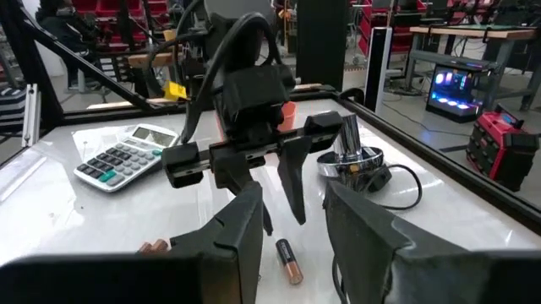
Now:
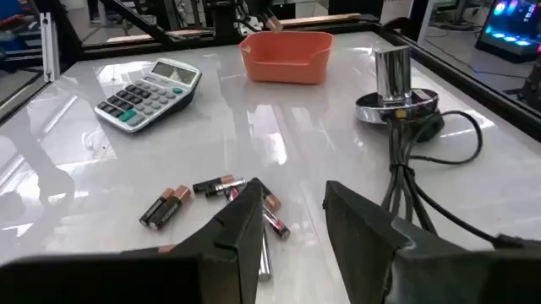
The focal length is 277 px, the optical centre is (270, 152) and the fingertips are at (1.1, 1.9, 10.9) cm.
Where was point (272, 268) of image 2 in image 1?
out of view
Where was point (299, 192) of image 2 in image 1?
[270, 242]
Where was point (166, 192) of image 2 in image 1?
[143, 246]
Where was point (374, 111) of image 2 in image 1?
[331, 166]
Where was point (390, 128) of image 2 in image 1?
[345, 180]
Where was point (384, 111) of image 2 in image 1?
[340, 166]
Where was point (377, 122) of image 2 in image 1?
[335, 175]
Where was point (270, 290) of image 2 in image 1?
out of view
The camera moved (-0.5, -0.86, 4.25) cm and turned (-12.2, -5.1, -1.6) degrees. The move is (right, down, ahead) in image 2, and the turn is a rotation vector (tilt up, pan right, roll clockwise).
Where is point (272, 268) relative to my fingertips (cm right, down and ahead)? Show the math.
Same point in image 1: out of view, so can't triangulate
Depth by eye ≈ 22.5 cm
Right of the camera = (x - centre x) * depth / focal length = (272 - 270) * 22.5 / 277 = 0.2 cm
Down from the camera = (y - centre y) * depth / focal length = (268 - 152) * 22.5 / 277 = 9.4 cm
From the fingertips = (right, down, depth) - fingertips = (0.2, 9.4, 22.5) - (1.1, 1.9, 10.9) = (-0.9, 7.5, 11.6) cm
Between the fingers? no
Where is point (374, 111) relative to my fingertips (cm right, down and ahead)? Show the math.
Same point in image 1: (331, 166)
Lens distortion: small
Without the rotation = (331, 166) rotated by (12.2, 5.1, 1.6) degrees = (359, 108)
Shift in x = 359 - 374 = -15 px
Pixels from centre = 359 - 270 = 89 px
Depth = (focal length * move right - pixels from centre * move ahead) / shift = (277 * (-0.5) - 89 * 4.25) / (-15) = (-138.5 - 378.25) / (-15) = -516.75 / (-15) = 34.5 cm
Right of the camera = (x - centre x) * depth / focal length = (374 - 270) * 34.5 / 277 = 13.0 cm
Down from the camera = (y - centre y) * depth / focal length = (111 - 152) * 34.5 / 277 = -5.1 cm
From the fingertips = (right, down, depth) - fingertips = (13.0, -5.1, 34.5) - (1.1, 1.9, 10.9) = (11.9, -7.0, 23.6) cm
Between the fingers? no
